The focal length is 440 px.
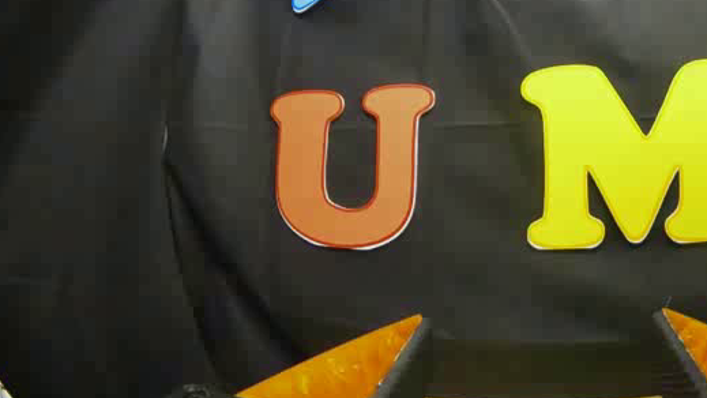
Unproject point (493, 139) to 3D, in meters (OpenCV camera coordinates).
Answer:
(0.195, -0.094, 0.580)

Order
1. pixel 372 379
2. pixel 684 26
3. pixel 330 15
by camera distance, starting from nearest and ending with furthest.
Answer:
pixel 372 379 → pixel 684 26 → pixel 330 15

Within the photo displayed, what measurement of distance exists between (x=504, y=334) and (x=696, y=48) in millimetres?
561

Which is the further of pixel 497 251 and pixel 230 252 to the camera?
pixel 230 252

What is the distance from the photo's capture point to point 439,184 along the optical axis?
61.9cm

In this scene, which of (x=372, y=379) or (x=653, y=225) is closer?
(x=372, y=379)

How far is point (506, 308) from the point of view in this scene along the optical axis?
586mm

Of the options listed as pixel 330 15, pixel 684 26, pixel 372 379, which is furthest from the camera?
pixel 330 15

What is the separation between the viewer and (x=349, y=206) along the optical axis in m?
0.70

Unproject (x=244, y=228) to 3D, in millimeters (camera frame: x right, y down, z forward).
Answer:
(-206, 63, 793)

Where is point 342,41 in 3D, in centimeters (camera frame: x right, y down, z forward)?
(-3.5, -30.3, 72.6)

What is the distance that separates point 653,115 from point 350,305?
0.57m

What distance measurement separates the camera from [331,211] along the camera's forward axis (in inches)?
27.87

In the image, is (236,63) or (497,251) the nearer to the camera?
(497,251)

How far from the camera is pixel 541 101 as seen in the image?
53.9 cm

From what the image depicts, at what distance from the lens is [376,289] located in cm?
67.5

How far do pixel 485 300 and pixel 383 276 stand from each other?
16.0 cm

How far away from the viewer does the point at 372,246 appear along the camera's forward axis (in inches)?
26.58

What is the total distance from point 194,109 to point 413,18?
0.50 m

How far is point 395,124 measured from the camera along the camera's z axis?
65.2 cm

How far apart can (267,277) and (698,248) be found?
2.297 ft

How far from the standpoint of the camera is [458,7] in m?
0.61

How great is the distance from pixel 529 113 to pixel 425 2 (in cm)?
28.4
